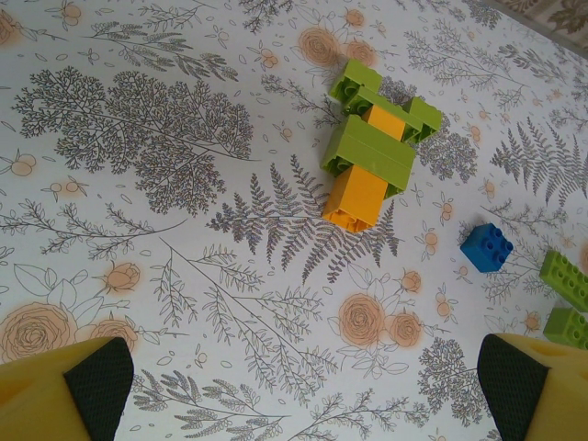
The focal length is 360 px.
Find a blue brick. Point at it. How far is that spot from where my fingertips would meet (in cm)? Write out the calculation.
Where the fingertips would meet: at (304, 352), depth ~ 9.4 cm
Blue brick: at (487, 248), depth ~ 31.3 cm
Forward = object depth - fingertip depth = 31.3 - 9.4 = 21.9 cm
Right of the fingertips ~ 16.6 cm
Down from the fingertips ~ -1.0 cm
Distance = sqrt(forward**2 + right**2 + down**2) = sqrt(21.9**2 + 16.6**2 + (-1.0)**2) = 27.5 cm
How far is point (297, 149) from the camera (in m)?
0.291
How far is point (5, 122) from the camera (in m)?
0.226
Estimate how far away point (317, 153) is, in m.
0.297
